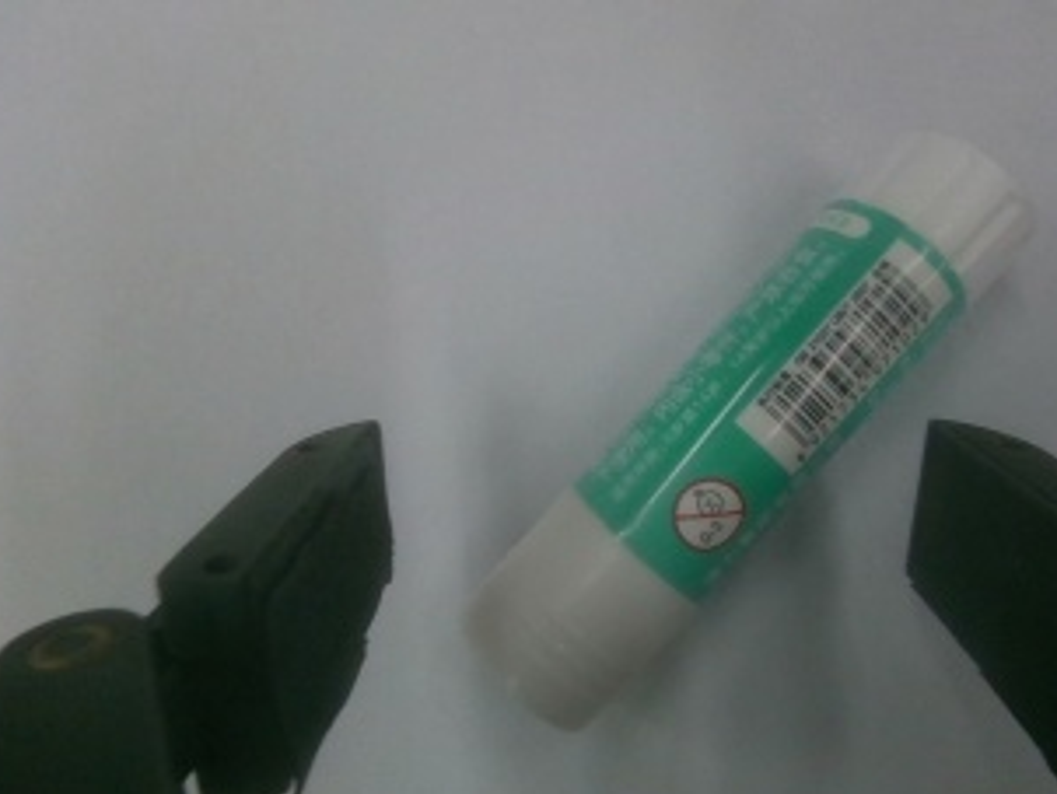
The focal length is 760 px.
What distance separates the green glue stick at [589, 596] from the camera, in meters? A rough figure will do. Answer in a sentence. From the lens, the green glue stick at [589, 596] is about 0.10 meters away.
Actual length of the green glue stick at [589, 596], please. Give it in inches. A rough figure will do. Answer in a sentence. At its longest, the green glue stick at [589, 596] measures roughly 4 inches.
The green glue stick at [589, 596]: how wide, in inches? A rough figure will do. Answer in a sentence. For the green glue stick at [589, 596], the width is 1 inch.
